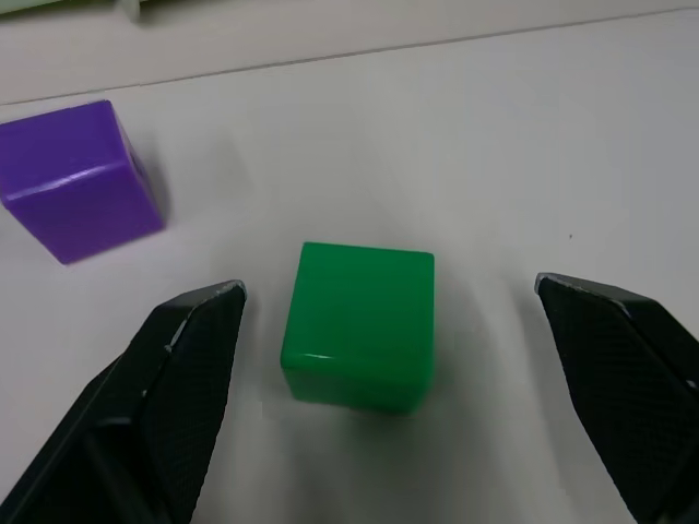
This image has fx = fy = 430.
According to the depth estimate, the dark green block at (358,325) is 8.2 cm from the camera.
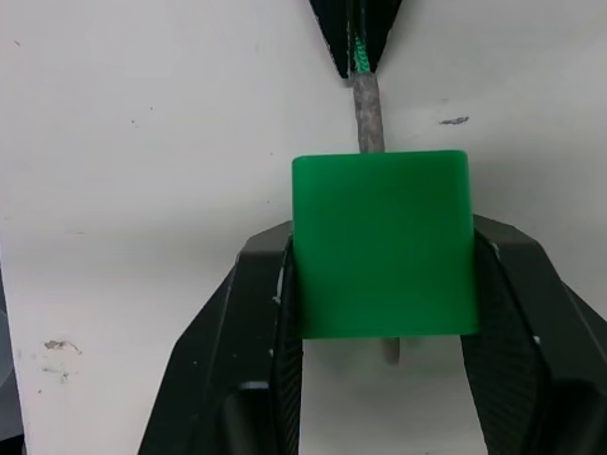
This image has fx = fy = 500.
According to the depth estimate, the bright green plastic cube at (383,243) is 7.7 cm from the camera.
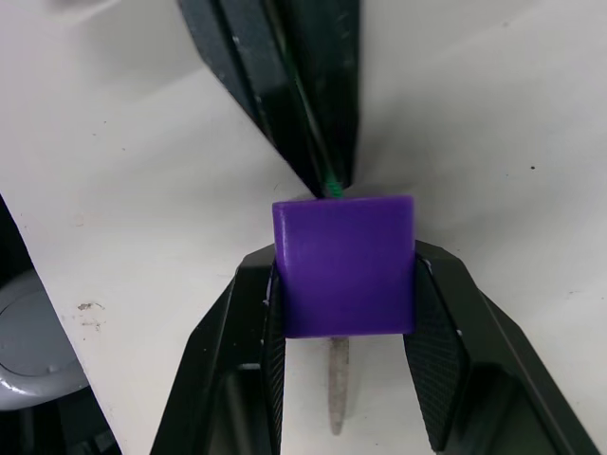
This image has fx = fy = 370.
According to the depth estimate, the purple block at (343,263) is 7.5 cm from the camera.
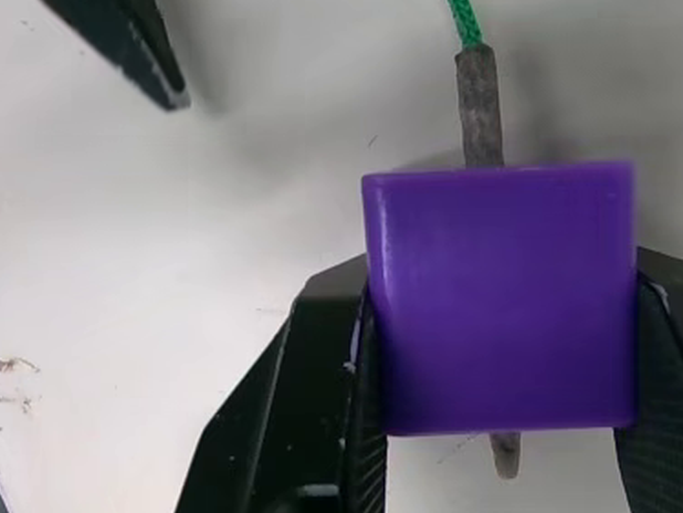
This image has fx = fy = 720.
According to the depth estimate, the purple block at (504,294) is 7.4 cm from the camera.
